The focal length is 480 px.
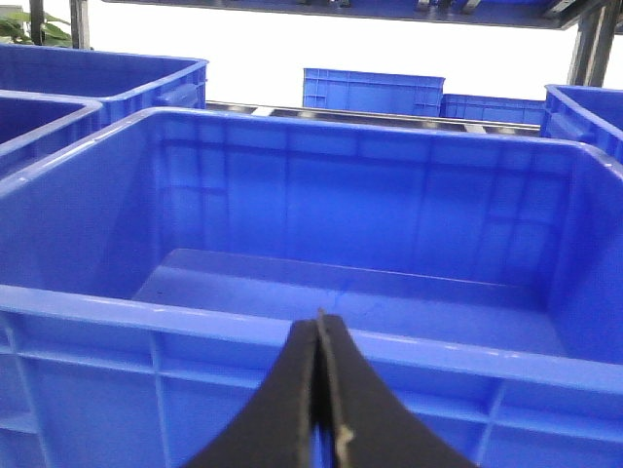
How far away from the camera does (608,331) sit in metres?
0.361

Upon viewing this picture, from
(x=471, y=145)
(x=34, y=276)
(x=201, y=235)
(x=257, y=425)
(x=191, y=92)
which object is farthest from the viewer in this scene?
(x=191, y=92)

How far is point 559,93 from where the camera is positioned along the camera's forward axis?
687 mm

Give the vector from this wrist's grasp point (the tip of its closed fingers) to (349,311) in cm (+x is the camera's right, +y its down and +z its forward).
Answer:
(3.7, 5.3, 34.4)

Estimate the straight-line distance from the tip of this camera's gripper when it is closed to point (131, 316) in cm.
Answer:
10.5

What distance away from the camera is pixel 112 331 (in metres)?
0.199

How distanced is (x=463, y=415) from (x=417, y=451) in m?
0.144

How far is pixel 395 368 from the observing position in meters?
0.187

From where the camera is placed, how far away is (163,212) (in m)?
0.509

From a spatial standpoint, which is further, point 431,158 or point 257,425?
point 431,158

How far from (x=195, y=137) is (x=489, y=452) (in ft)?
1.272

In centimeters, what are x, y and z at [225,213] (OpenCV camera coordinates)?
(-9.0, -1.0, 51.8)

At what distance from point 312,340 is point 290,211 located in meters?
0.409

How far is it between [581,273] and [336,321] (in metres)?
0.378

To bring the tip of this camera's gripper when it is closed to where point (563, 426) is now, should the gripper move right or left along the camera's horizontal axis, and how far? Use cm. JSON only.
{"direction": "right", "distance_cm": 9.6}

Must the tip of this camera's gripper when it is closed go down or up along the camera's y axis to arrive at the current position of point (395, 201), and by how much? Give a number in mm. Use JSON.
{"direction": "up", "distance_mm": 54}

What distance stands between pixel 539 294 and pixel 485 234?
3.22 inches

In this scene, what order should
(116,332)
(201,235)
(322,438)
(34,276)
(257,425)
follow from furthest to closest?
(201,235)
(34,276)
(116,332)
(322,438)
(257,425)

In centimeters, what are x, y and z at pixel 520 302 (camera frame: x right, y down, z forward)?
(21.4, 8.0, 48.7)

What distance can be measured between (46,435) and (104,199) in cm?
20.7

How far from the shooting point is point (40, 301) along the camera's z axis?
19.7 cm

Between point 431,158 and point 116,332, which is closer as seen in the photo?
point 116,332

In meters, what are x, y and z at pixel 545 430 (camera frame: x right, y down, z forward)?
(0.093, 0.081, 0.189)

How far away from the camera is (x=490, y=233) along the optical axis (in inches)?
19.21

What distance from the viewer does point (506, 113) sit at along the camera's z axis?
1770mm

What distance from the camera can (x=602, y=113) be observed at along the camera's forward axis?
737mm

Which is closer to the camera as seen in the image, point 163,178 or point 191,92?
point 163,178
